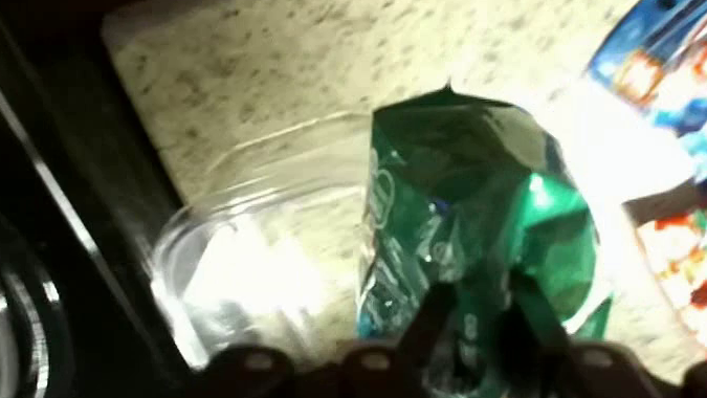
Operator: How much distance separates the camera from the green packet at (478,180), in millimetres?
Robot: 162 mm.
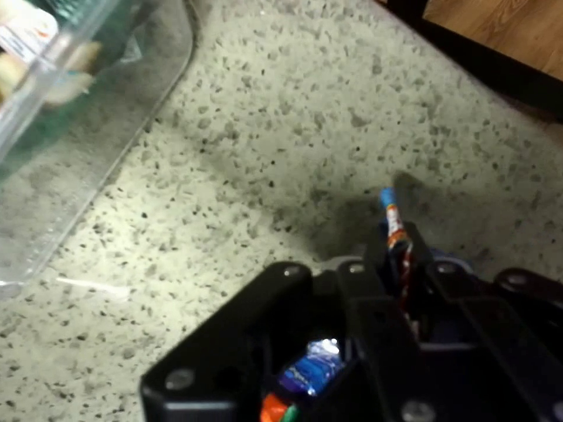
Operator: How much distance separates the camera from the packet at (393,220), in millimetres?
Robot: 160 mm.
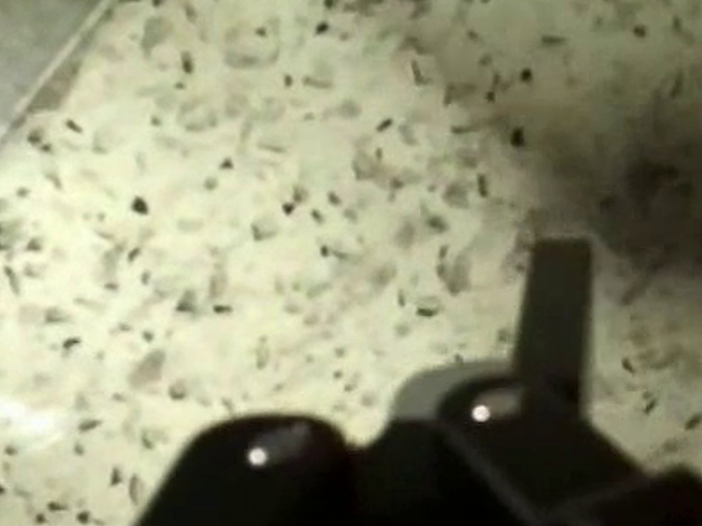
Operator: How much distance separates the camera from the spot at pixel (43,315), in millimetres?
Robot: 214 mm.
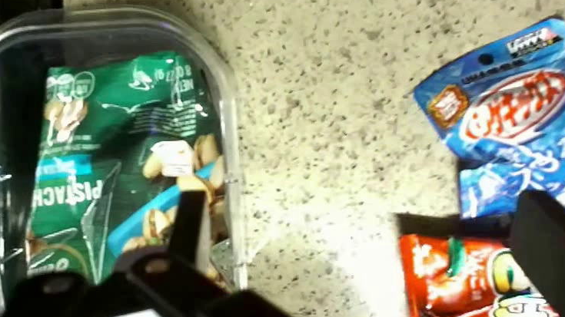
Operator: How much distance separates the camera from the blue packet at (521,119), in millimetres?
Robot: 289 mm.
